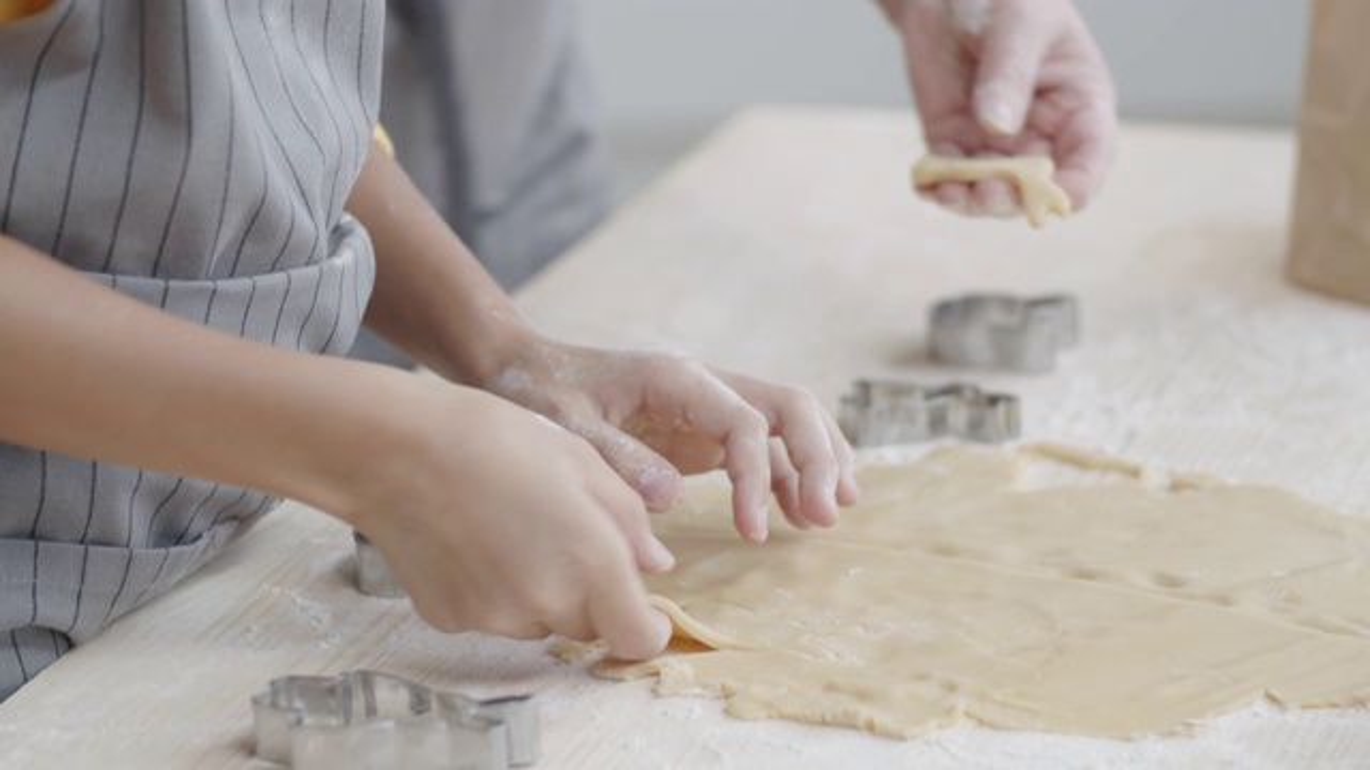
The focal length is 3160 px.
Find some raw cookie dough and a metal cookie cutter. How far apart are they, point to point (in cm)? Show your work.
Raw cookie dough: pixel (996, 170), depth ≈ 137.6 cm
Metal cookie cutter: pixel (925, 413), depth ≈ 132.7 cm
Gap across the image ≈ 11.1 cm
Depth gap = 137.6 − 132.7 = 4.9 cm
Total distance = √(gap across the image² + depth gap²) = √(11.1² + 4.9²) = 12.1 cm
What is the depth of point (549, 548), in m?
1.062
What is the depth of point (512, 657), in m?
1.136
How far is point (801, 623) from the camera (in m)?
1.147
